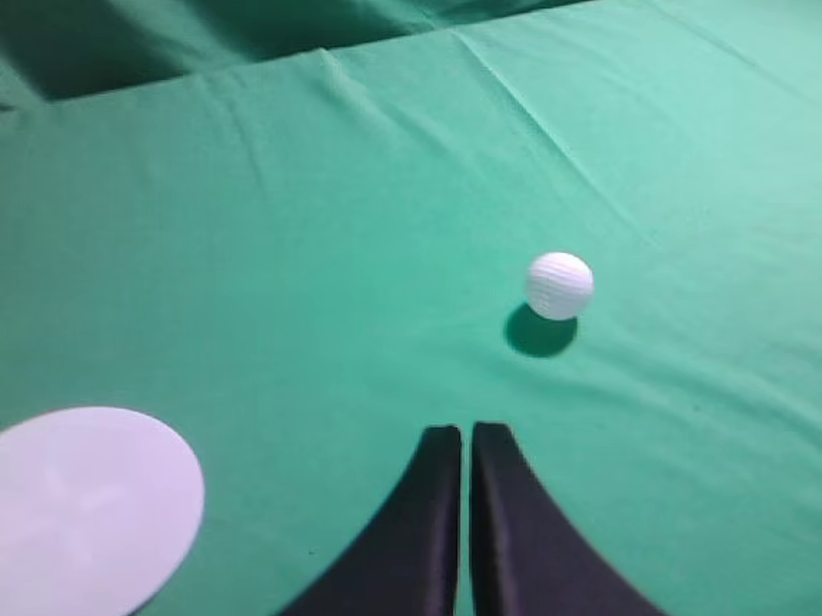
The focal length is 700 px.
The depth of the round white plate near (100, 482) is 0.317 m.
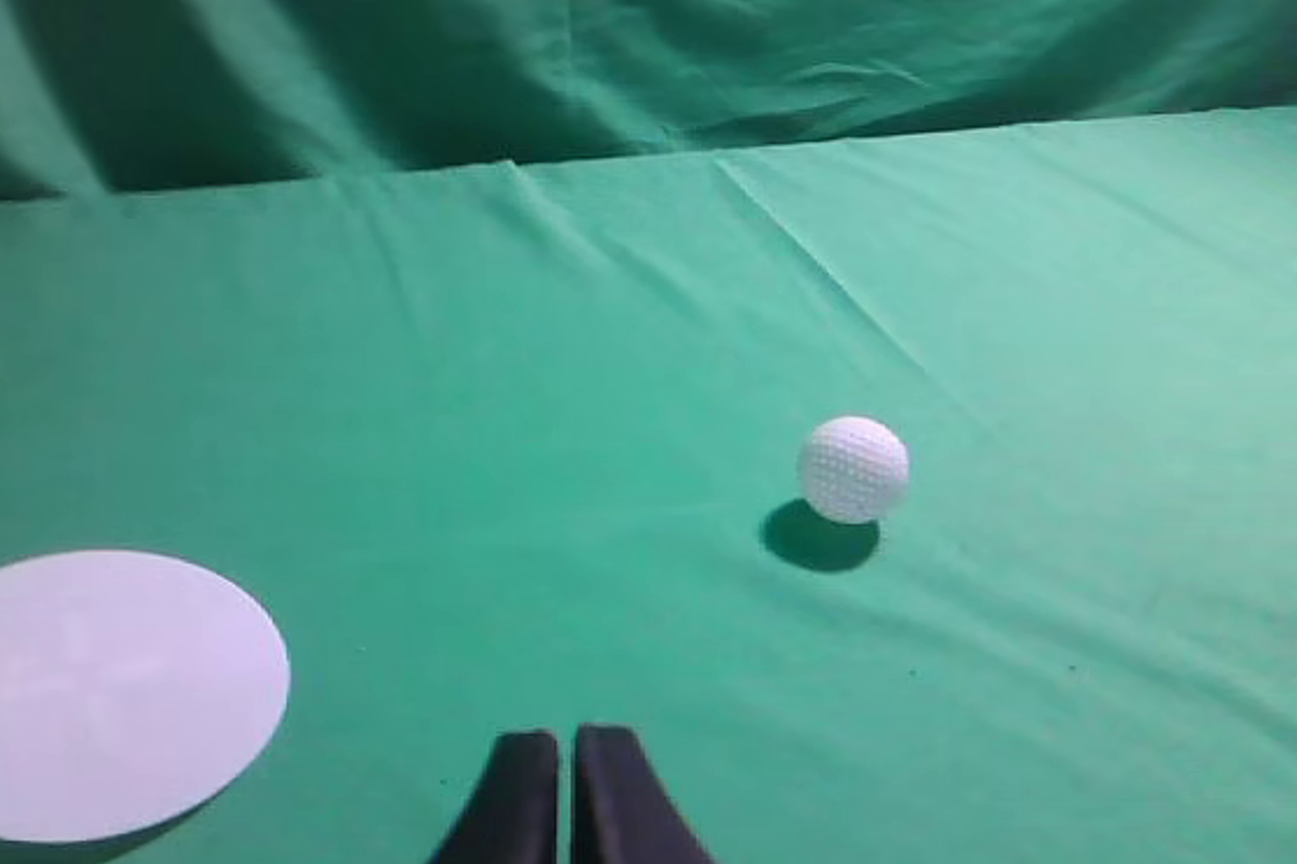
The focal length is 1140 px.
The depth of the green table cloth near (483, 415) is 0.461 m.
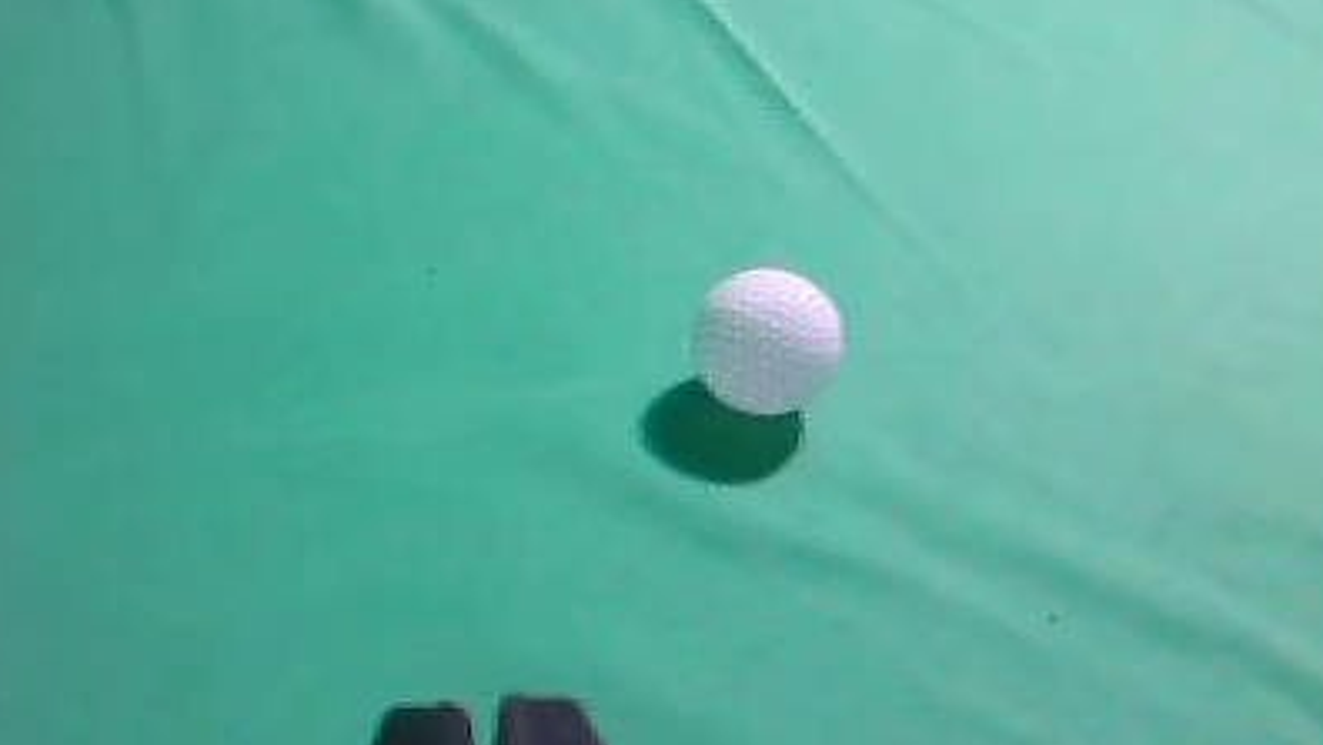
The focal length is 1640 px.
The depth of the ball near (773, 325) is 0.402 m.
